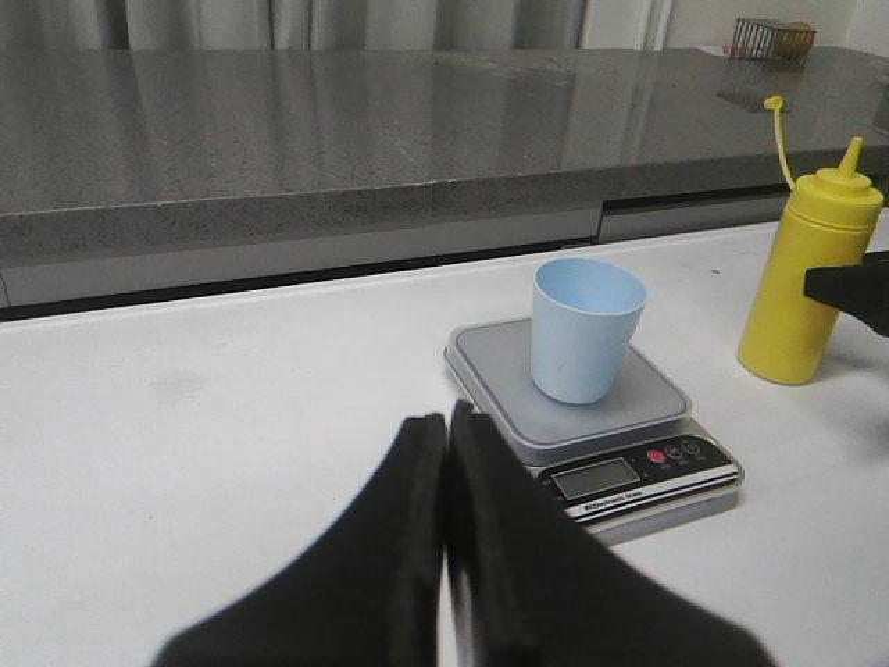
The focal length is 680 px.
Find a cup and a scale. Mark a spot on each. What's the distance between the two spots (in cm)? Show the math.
Cup: pixel (588, 299), depth ≈ 49.3 cm
Scale: pixel (631, 466), depth ≈ 45.0 cm
Gap across the image ≈ 11.2 cm
Depth gap = 49.3 - 45.0 = 4.3 cm
Total distance = √(gap across the image² + depth gap²) = √(11.2² + 4.3²) = 12.0 cm
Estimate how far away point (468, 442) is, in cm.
10.9
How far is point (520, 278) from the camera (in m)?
0.699
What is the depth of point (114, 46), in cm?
102.3
